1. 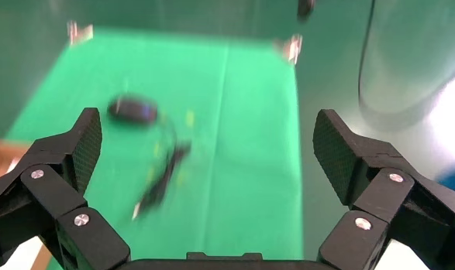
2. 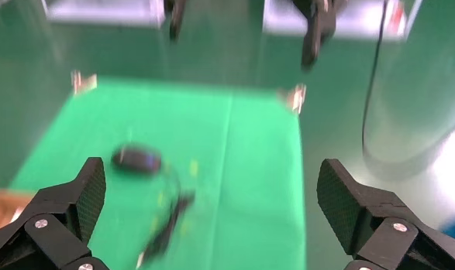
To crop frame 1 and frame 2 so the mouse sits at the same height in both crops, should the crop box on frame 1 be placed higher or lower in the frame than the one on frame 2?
higher

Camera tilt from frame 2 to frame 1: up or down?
down

